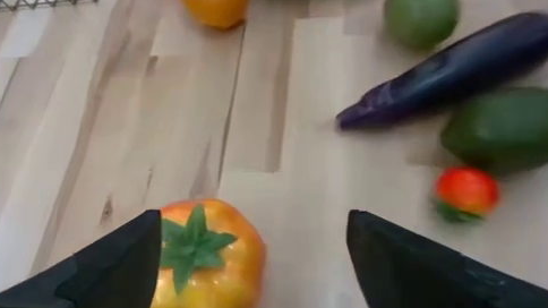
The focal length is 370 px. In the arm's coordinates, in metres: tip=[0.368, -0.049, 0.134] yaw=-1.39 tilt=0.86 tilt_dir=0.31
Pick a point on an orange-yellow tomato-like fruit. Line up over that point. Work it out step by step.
Orange-yellow tomato-like fruit: at (196, 265)
Where the gripper would land: (273, 297)
Offset right in the image ≈ -0.036 m
Offset up in the image ≈ 0.007 m
Image right, in the arm's axes = (cos(yaw), sin(yaw)) = (cos(-1.39), sin(-1.39)) = (0.180, -0.984)
Image up, in the arm's axes = (-sin(yaw), cos(yaw)) = (0.984, 0.180)
Move = offset right × image right + offset up × image up = -0.036 × (0.180, -0.984) + 0.007 × (0.984, 0.180) = (0.000, 0.037) m
New position = tip + move = (0.368, -0.049) + (0.000, 0.037) = (0.368, -0.012) m
Length of the move = √(0.000² + 0.037²) = 0.037 m
Already lined up (within 0.02 m)? 0.037 ≥ 0.02, so no
